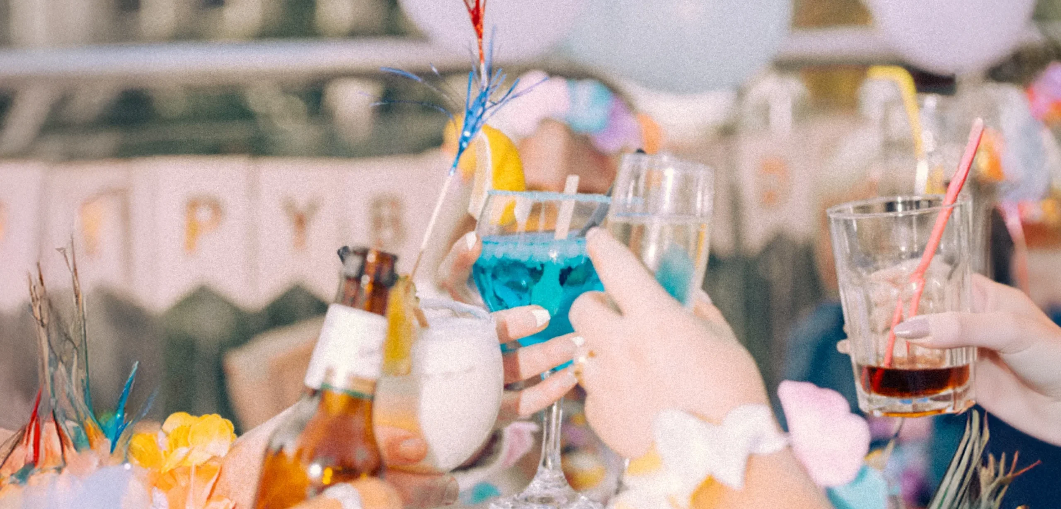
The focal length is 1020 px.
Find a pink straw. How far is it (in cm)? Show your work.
Location: (936, 233)
Edges: (885, 365), (982, 121)
Apparent size = √((982 − 885)² + (365 − 121)²) = 263 px
Actual size ≈ 15.4 cm
Depth = focal length × actual size ÷ apparent size = 1020 × 15.4 ÷ 263 = 59.7 cm
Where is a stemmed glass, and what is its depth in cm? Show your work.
Location: (664, 217)
Edges: (646, 154), (690, 303)
Apparent size = √((690 − 646)² + (303 − 154)²) = 155 px
Actual size ≈ 8.9 cm
Depth = focal length × actual size ÷ apparent size = 1020 × 8.9 ÷ 155 = 58.6 cm
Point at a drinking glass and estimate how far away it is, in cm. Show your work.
Location: (890, 295)
Edges: (890, 197), (916, 416)
Apparent size = √((916 − 890)² + (416 − 197)²) = 221 px
Actual size ≈ 13.5 cm
Depth = focal length × actual size ÷ apparent size = 1020 × 13.5 ÷ 221 = 62.3 cm
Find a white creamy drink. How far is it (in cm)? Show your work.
Location: (447, 386)
Edges: (425, 471), (468, 306)
Apparent size = √((468 − 425)² + (471 − 306)²) = 171 px
Actual size ≈ 9.0 cm
Depth = focal length × actual size ÷ apparent size = 1020 × 9.0 ÷ 171 = 53.7 cm
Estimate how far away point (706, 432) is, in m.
0.590
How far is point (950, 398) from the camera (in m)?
0.620
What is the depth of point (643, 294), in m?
0.564
